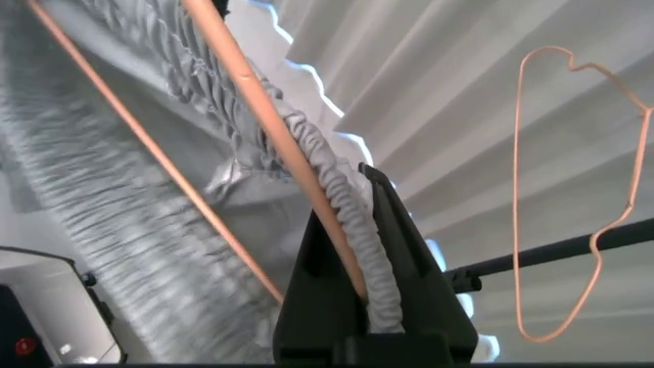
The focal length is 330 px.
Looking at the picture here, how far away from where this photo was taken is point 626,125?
0.769m

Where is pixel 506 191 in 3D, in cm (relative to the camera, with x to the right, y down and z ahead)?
(57.4, 3.0, 103.8)

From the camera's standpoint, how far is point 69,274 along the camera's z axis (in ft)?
2.289

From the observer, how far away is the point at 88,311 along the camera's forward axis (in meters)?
0.679

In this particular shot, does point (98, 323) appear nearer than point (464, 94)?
Yes

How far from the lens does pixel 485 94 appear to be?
987 mm

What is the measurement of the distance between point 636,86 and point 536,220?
0.440 metres

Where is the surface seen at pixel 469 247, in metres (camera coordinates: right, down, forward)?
(0.554, 0.251, 1.259)

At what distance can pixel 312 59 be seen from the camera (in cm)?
151.5

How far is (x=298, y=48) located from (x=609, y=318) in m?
1.478

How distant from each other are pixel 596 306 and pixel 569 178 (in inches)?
16.14

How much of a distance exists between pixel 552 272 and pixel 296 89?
1197 millimetres

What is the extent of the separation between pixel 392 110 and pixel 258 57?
65.0 centimetres

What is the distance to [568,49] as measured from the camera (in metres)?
0.799

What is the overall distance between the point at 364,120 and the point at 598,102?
0.793 meters

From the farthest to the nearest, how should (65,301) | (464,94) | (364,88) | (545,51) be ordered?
(364,88)
(464,94)
(545,51)
(65,301)

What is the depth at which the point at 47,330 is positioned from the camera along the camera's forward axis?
2.091 ft

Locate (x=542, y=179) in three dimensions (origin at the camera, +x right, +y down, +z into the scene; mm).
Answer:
(630, -8, 948)

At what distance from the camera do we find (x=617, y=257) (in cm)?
88.9

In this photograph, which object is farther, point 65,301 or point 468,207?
point 468,207

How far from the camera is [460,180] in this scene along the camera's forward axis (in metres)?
1.156

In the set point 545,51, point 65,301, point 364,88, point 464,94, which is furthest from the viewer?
point 364,88
